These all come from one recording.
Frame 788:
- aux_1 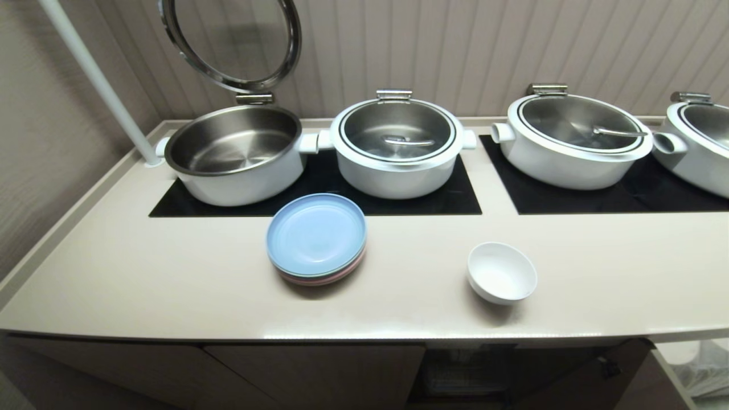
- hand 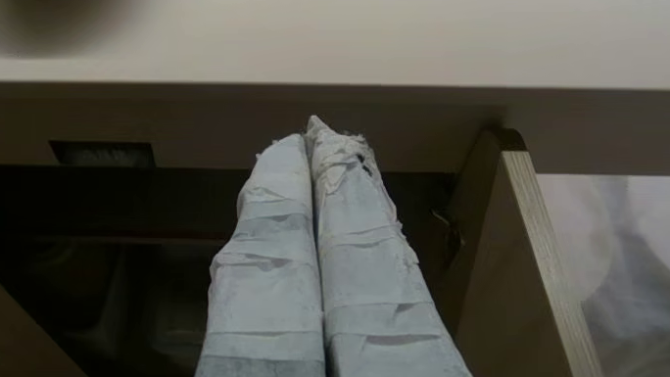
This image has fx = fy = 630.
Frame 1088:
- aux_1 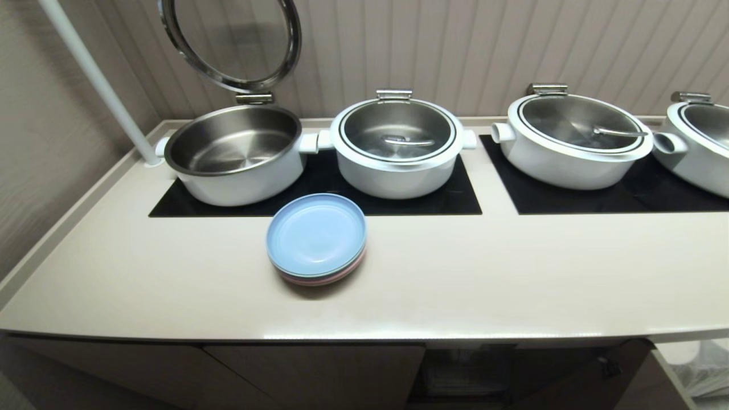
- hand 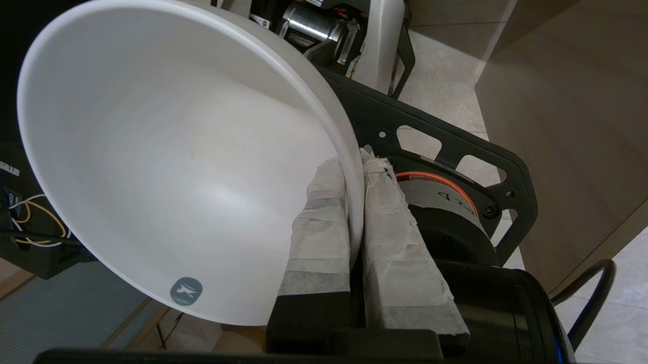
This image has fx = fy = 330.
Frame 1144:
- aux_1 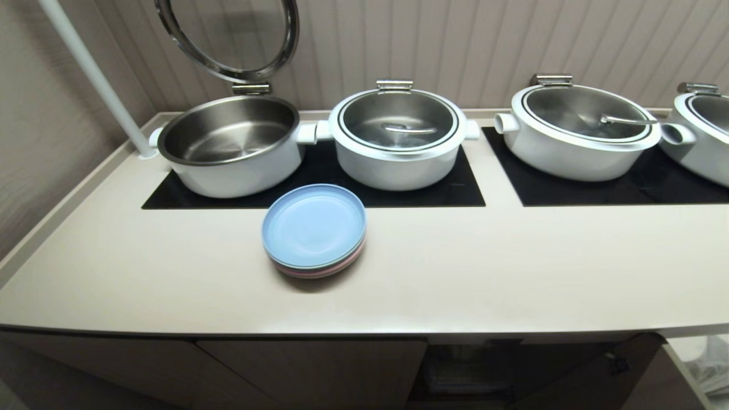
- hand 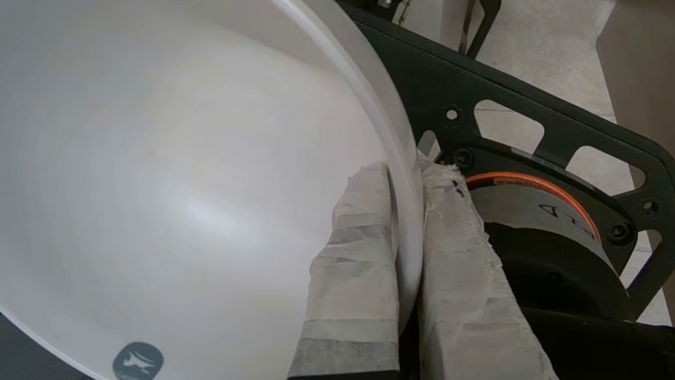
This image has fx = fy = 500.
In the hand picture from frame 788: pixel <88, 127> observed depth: 37.0 cm
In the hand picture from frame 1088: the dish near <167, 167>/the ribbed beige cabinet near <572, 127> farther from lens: the ribbed beige cabinet
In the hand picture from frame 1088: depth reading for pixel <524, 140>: 49.2 cm
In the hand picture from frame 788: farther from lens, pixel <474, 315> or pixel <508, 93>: pixel <474, 315>
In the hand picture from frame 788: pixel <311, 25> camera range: 36.3 cm
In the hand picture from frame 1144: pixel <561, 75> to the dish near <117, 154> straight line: 105.2 cm
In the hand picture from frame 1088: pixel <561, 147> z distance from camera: 37.9 cm
